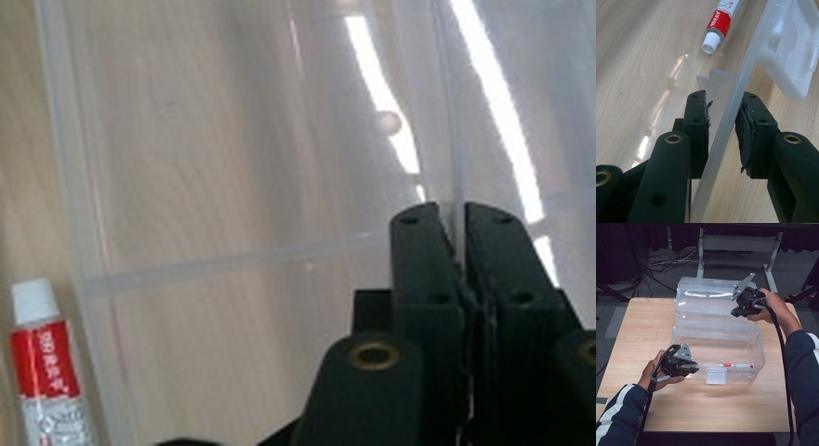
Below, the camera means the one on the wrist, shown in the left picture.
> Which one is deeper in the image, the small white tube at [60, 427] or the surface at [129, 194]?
That would be the surface at [129, 194].
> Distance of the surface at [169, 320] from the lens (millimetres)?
Around 276 millimetres.
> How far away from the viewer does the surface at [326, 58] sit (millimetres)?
I'd estimate 305 millimetres.
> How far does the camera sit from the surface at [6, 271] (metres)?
It's about 0.273 metres away.
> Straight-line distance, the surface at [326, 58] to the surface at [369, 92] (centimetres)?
Roughly 2.7 centimetres in a straight line.
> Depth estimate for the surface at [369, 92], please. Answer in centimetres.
Roughly 30.4 centimetres from the viewpoint.
